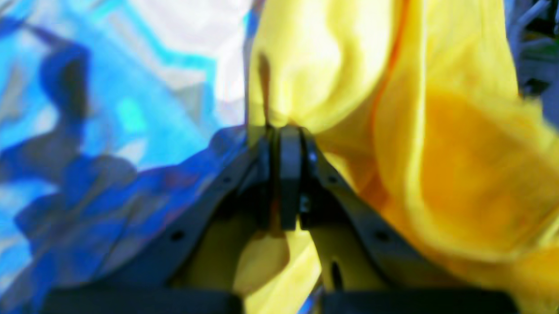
how far away is the spot at pixel 252,150 from the camera in this shot
(Unit: metres) Roughly is fine. Digits only.

0.10

How far apart are the spot at pixel 424,296 and the spot at pixel 252,150 in real space, point to point in metres? Roughly is fine. Digits only.

0.08

How far is the spot at pixel 282,120 from me, looking through this camera in metres? Roughly is fine. Digits only.

0.12

